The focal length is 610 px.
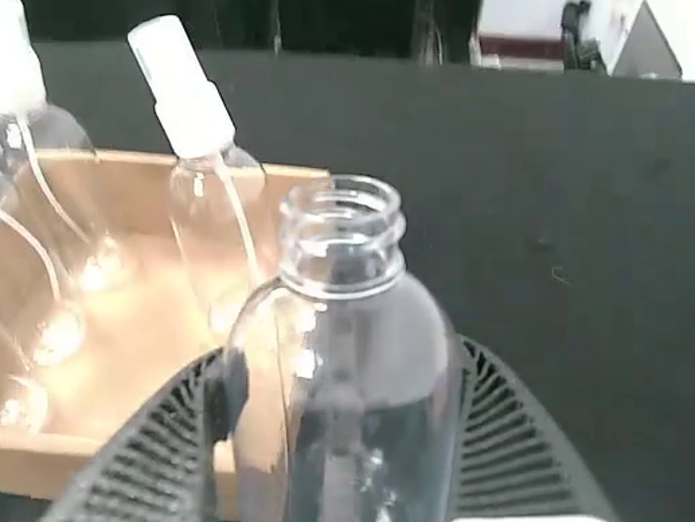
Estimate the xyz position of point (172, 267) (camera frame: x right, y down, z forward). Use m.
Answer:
(-0.089, 0.003, 0.312)

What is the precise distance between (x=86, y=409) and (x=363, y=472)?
0.637ft

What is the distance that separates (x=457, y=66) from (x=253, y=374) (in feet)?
1.191

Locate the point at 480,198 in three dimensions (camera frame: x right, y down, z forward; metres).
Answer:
(0.075, -0.035, 0.343)

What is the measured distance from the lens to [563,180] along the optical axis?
34.9 centimetres

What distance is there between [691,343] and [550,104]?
180mm

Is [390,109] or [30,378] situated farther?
[390,109]

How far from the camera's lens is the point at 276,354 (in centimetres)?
10.7

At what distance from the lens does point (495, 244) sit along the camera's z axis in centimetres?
32.1

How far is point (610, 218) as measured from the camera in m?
0.330

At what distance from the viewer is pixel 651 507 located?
0.236 metres

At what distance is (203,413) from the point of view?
105 mm

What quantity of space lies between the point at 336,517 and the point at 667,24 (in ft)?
4.259

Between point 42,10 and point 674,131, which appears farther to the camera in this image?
point 42,10

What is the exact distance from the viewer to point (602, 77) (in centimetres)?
40.9

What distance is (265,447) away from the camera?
111mm

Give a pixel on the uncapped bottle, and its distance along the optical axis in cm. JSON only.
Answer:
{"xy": [334, 312], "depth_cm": 10.4}

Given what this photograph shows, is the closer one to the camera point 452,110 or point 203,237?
point 203,237
